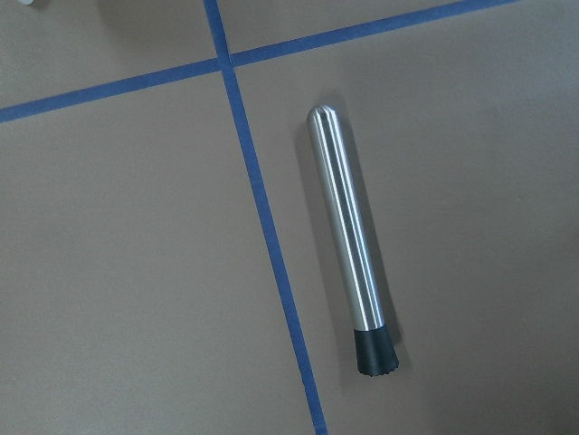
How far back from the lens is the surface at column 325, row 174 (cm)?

31.9 centimeters

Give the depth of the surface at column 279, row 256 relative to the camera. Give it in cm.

33.4 centimeters

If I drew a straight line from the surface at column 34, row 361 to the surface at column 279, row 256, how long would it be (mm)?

205 millimeters

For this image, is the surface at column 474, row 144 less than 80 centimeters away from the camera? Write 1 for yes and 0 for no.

1

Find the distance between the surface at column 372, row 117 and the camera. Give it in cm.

33.2 centimeters

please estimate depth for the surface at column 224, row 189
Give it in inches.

12.9 inches

